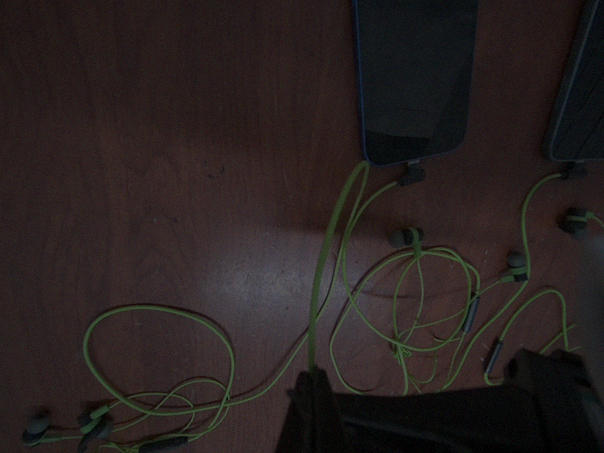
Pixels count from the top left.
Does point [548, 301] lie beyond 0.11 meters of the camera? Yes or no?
yes

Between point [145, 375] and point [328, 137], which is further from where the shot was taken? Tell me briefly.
Point [145, 375] is the more distant one.

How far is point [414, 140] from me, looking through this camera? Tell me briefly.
Roughly 0.166 meters.

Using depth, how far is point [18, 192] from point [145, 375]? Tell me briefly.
Close to 0.141 meters.

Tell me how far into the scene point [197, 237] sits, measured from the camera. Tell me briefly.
Its depth is about 0.172 meters.

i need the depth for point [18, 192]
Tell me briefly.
It's roughly 0.150 meters from the lens.

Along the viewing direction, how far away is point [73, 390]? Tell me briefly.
About 0.197 meters from the camera.

